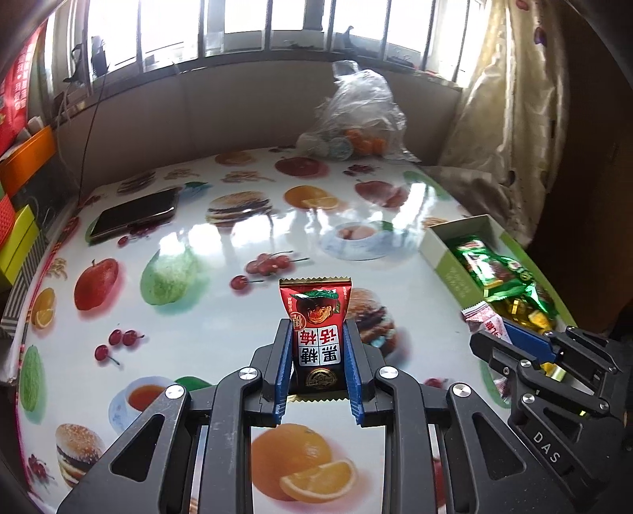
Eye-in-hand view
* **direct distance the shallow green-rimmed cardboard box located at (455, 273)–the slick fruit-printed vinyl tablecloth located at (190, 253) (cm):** 29.9
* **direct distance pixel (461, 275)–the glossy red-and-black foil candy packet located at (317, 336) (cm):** 19.0
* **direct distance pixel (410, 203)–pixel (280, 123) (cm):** 33.1
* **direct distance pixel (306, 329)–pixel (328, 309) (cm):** 1.5
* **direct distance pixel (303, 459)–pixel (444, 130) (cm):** 82.9
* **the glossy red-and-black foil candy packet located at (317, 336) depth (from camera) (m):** 0.113
